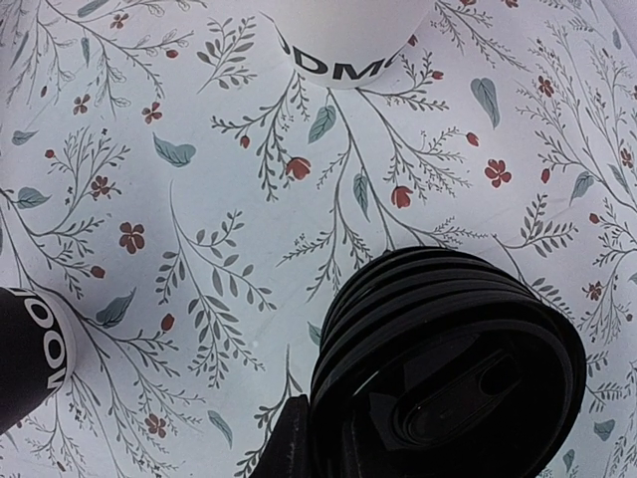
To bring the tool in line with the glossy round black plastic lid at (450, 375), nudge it right.
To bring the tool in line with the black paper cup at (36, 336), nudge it left.
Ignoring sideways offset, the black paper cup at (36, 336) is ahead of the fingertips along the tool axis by 2.5cm.
